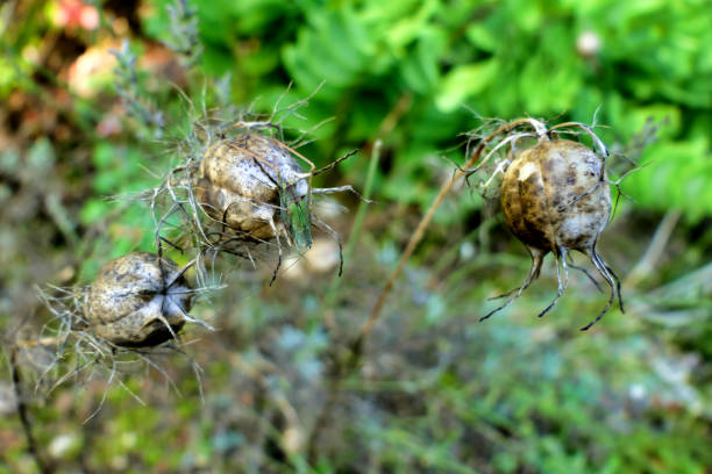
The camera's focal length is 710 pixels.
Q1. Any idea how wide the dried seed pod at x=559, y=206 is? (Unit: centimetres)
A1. about 1.9 centimetres

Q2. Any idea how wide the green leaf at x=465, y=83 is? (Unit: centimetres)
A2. about 1.2 centimetres

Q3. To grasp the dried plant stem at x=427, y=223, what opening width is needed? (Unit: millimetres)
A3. about 2 millimetres

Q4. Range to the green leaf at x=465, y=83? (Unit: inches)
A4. about 10.3 inches

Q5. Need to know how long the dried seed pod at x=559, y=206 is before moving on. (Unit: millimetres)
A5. about 37 millimetres

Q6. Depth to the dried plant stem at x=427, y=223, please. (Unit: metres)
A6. about 0.165 metres

